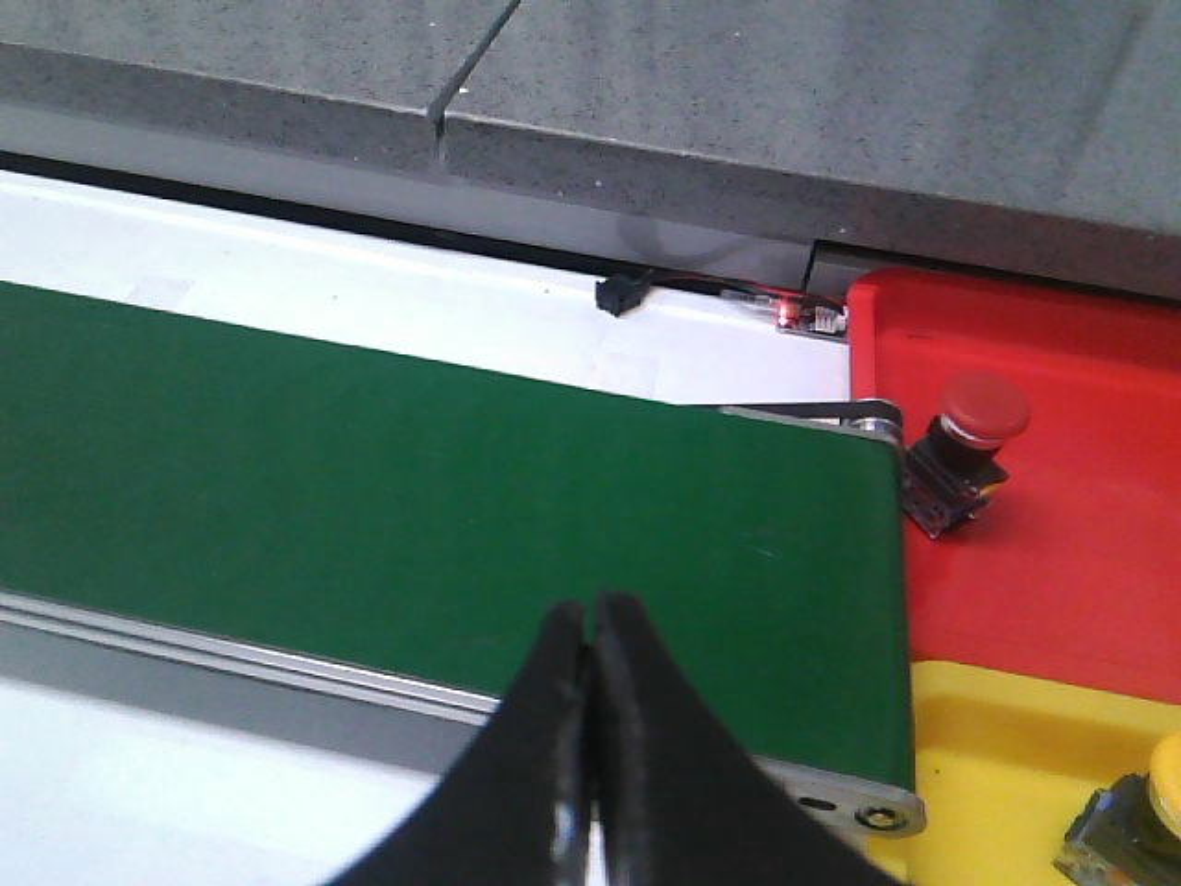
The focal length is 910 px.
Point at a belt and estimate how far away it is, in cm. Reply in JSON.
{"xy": [425, 499], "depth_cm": 35.0}
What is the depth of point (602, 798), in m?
0.093
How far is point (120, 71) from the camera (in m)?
0.527
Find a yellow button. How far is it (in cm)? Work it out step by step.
Pixel: (1159, 796)
Edges: (1164, 739), (1164, 824)
Apparent size = 824 - 739 = 85 px
True size ≈ 2.6 cm
Depth = focal length * true size / apparent size = 910 * 2.6 / 85 = 27.8 cm
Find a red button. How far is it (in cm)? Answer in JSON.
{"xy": [975, 427], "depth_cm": 38.7}
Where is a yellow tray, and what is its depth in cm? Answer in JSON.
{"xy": [1004, 774], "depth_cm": 35.8}
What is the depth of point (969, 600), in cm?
41.4
